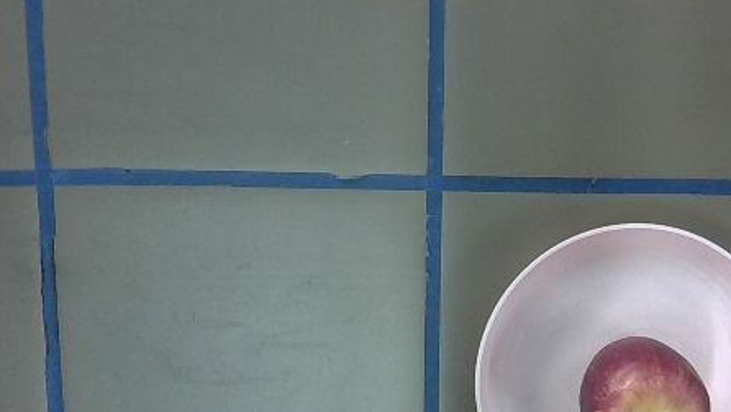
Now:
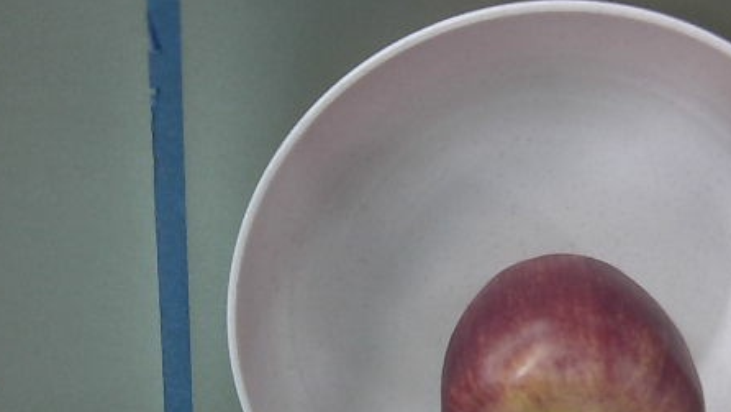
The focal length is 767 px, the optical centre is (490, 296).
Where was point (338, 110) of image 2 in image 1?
[526, 278]
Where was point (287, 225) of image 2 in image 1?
[499, 333]
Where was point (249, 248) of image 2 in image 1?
[485, 345]
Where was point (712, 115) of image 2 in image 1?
[694, 267]
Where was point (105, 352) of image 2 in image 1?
[394, 410]
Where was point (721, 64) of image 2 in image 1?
[696, 246]
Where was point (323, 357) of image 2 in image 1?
[512, 401]
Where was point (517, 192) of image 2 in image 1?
[604, 310]
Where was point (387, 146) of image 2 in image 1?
[544, 293]
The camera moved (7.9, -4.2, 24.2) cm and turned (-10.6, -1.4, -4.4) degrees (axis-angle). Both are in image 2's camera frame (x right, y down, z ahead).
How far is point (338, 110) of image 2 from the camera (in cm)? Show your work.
Match in image 1: (526, 278)
Lens distortion: small
Corrected for the turn = (526, 278) rotated by (10.6, 1.4, 4.4) degrees = (553, 137)
Disparity in x = 553 - 338 = 215 px
Pixels from centre = 553 - 490 = 63 px
Depth = (focal length * move right - pixels from centre * move ahead) / disparity = (767 * 7.9 - 63 * 24.2) / 215 = (6059.3 - 1524.6) / 215 = 4534.7 / 215 = 21.1 cm
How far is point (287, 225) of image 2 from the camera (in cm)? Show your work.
Match in image 1: (499, 333)
Lens distortion: small
Corrected for the turn = (499, 333) rotated by (10.6, 1.4, 4.4) degrees = (521, 192)
Disparity in x = 521 - 287 = 234 px
Pixels from centre = 521 - 490 = 31 px
Depth = (focal length * move right - pixels from centre * move ahead) / disparity = (767 * 7.9 - 31 * 24.2) / 234 = (6059.3 - 750.2) / 234 = 5309.1 / 234 = 22.7 cm
